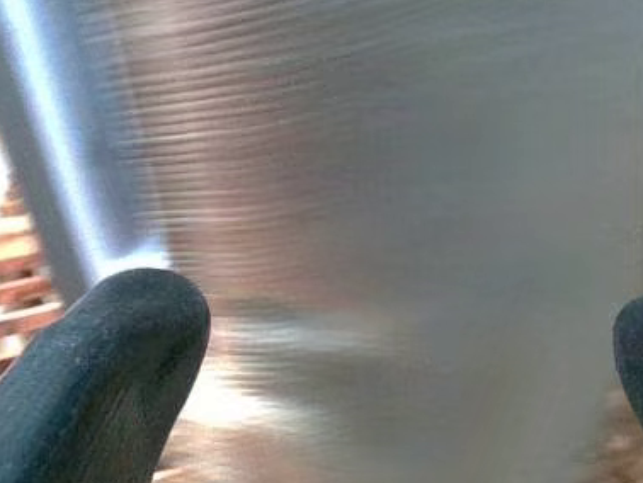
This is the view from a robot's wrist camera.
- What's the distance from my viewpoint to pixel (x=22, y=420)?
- 6.4 cm
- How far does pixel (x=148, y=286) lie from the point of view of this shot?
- 9.2 cm
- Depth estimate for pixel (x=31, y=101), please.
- 36.7 cm
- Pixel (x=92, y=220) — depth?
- 41.8 cm
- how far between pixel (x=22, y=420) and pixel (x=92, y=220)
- 37.2 cm
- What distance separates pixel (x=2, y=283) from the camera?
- 57.4 cm
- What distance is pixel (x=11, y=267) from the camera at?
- 57.9 cm
